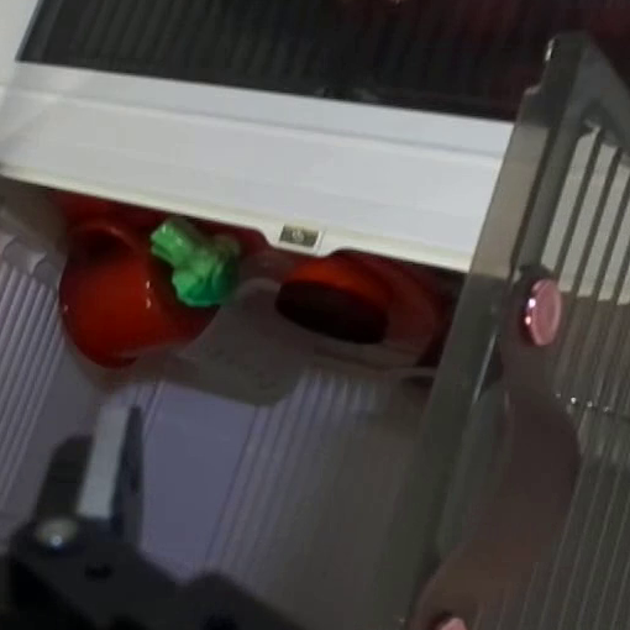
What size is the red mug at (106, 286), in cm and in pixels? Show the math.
Actual span ≈ 9.6 cm
Edges: (70, 246), (161, 347)
Apparent span = sqrt((161 - 70)^2 + (347 - 246)^2) = 136 px
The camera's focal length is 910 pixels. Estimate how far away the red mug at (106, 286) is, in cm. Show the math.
Depth = focal length * actual span / apparent span = 910 * 9.6 / 136 = 64.2 cm
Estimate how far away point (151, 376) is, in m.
0.737
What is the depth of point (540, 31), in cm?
41.3
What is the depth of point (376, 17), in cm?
44.2
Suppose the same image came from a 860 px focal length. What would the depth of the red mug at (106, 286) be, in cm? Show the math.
Depth = focal length * actual span / apparent span = 860 * 9.6 / 136 = 60.7 cm
